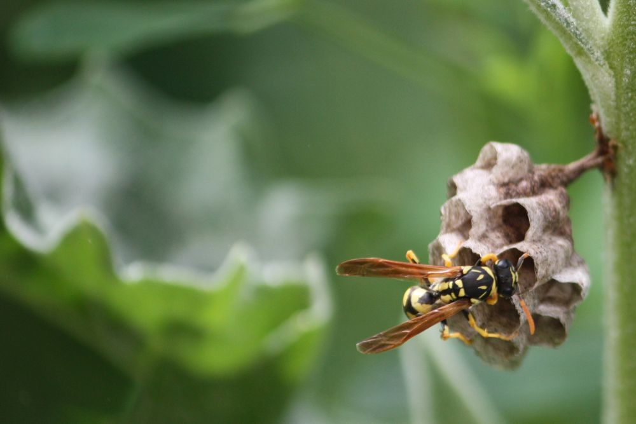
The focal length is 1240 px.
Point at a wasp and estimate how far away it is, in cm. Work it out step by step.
Pixel: (441, 295)
Edge pixels: (339, 274), (517, 287)
Size in pixels = sqrt((517 - 339)**2 + (287 - 274)**2) = 178 px
Physical size ~ 2.1 cm
Distance from the camera = focal length * physical size / size in pixels = 1240 * 2.1 / 178 = 14.6 cm
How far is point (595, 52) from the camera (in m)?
0.134
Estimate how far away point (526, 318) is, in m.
0.139
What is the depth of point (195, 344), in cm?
19.8
